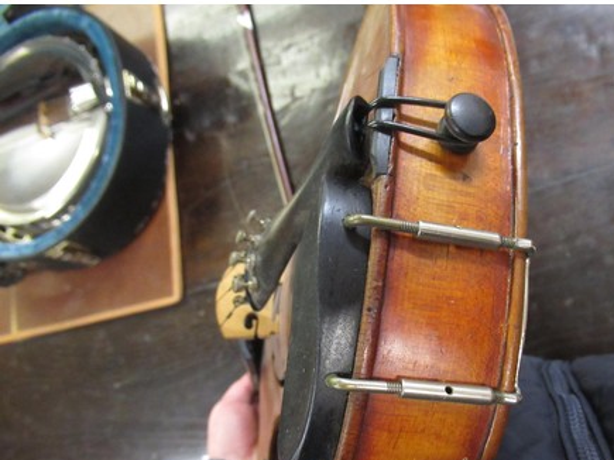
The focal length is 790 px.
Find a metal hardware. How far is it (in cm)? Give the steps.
Location: (428, 390)
Edges: (326, 381), (521, 398)
Apparent size = sqrt((521 - 326)^2 + (398 - 381)^2) = 196 px
Actual size: about 4.5 cm
Depth = focal length * actual size / apparent size = 790 * 4.5 / 196 = 18.1 cm
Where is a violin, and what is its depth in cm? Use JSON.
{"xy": [394, 281], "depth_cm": 18.4}
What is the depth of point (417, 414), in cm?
18.8
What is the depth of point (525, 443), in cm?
24.3
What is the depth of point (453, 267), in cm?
18.7
